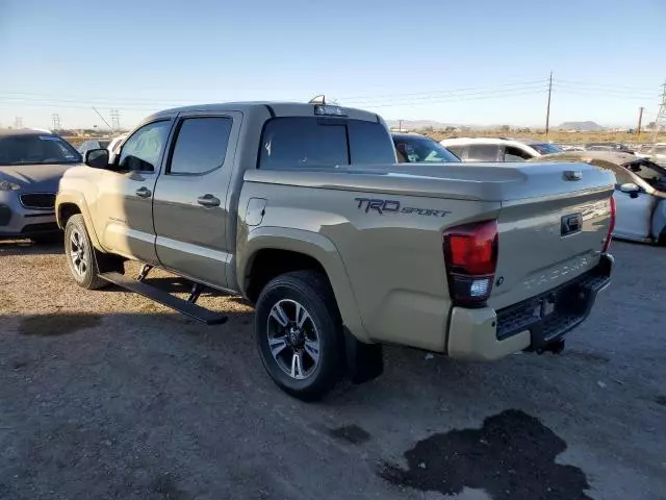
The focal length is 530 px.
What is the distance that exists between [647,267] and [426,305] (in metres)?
5.99

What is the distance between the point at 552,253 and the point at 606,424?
121 centimetres

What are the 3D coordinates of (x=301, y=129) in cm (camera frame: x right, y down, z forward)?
(-25, -95, 418)

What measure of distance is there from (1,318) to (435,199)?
15.2ft

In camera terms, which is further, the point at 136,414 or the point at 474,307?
the point at 136,414

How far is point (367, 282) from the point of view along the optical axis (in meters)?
2.97

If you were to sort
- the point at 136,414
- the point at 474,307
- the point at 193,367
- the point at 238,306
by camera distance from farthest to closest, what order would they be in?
the point at 238,306
the point at 193,367
the point at 136,414
the point at 474,307

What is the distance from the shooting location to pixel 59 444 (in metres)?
3.08

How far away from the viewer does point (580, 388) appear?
3854mm

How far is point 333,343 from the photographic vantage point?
3320 millimetres

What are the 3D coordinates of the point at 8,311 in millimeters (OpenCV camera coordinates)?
(-3291, 629, 5375)

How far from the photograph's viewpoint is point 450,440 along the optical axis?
3.20 meters

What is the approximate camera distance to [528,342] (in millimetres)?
2938

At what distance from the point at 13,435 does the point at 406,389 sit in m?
2.54

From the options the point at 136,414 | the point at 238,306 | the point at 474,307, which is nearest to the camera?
the point at 474,307

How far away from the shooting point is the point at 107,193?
527 cm

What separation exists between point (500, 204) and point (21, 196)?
299 inches

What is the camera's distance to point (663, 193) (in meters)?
8.61

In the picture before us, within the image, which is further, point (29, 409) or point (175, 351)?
point (175, 351)

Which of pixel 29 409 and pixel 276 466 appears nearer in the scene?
pixel 276 466

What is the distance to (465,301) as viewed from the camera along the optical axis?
8.72ft

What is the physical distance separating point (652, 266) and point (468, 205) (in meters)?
6.17

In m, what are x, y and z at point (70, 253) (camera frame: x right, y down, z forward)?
(-3.13, 0.04, 6.30)
